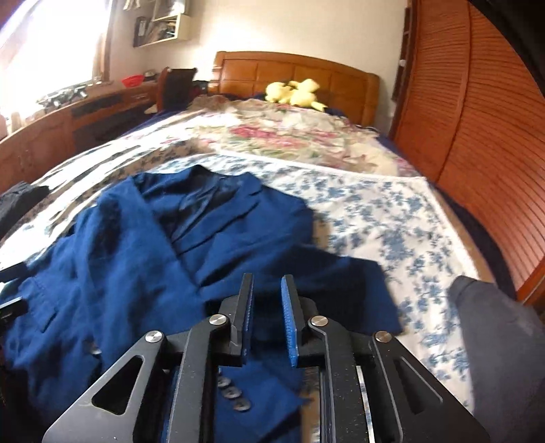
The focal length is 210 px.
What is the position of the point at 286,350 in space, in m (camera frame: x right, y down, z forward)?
(0.021, 0.128, 0.188)

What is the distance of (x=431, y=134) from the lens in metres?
0.759

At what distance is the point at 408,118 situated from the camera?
1.011 m

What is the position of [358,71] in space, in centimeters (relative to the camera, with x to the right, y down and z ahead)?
(76.4, -129.1, 128.0)

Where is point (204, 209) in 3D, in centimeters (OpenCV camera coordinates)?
(-11.7, -3.1, 37.9)

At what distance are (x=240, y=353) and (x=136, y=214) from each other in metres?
0.334

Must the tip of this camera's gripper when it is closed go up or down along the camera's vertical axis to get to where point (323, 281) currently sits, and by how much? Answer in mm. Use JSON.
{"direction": "down", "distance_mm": 32}

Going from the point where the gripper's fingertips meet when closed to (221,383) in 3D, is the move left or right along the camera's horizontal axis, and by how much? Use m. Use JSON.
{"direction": "left", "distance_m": 0.043}

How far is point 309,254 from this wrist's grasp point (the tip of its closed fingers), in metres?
0.153

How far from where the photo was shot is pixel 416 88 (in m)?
0.863

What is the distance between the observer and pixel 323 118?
4.095 ft

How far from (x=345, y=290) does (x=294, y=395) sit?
15.0 centimetres

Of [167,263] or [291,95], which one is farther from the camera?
[291,95]

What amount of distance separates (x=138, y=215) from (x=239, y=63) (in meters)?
1.753

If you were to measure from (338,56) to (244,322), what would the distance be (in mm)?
1992

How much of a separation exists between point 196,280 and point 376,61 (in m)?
2.044

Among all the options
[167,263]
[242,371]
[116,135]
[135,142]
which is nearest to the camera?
[242,371]

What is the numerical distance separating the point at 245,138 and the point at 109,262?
717 mm

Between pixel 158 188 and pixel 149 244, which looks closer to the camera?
pixel 149 244

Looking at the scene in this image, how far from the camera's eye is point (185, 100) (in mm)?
1281

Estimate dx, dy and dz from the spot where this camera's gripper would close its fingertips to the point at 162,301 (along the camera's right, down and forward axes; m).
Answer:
(-0.124, 0.053, 0.085)

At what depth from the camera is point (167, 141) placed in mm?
707

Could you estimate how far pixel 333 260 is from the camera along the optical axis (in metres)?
0.279

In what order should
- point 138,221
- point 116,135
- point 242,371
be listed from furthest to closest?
point 116,135 > point 138,221 > point 242,371

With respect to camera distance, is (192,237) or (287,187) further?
(287,187)

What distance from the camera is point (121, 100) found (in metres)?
1.078

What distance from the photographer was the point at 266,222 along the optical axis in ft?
1.168
